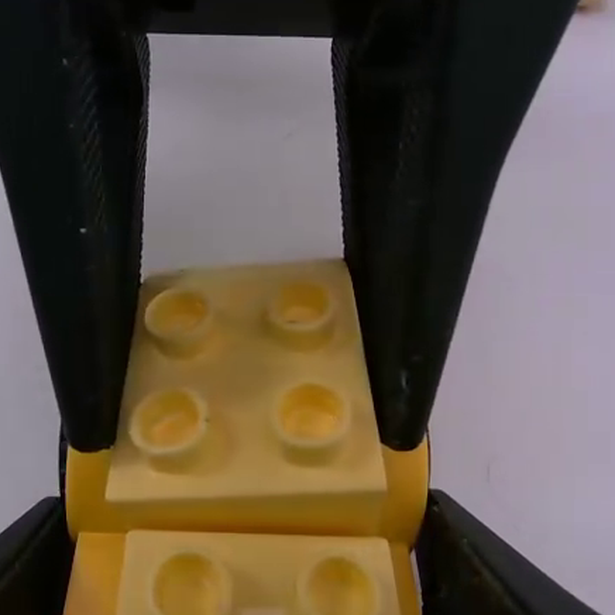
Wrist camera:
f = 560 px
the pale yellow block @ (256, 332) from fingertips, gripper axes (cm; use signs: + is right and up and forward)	(0.2, 3.9, -0.3)
